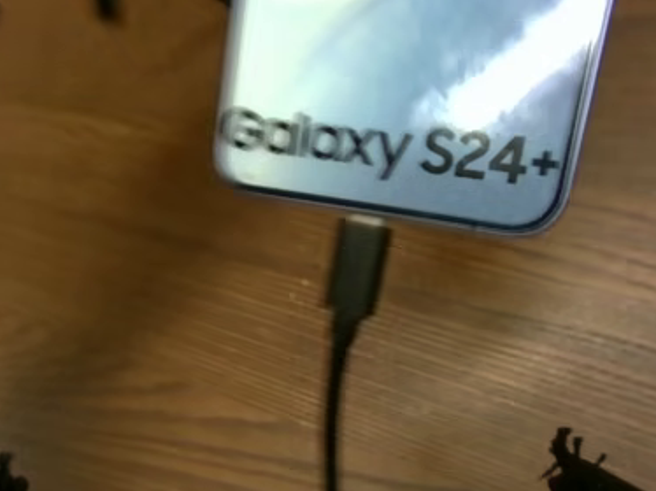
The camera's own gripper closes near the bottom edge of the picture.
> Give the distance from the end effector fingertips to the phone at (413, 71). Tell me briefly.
roughly 8.1 cm
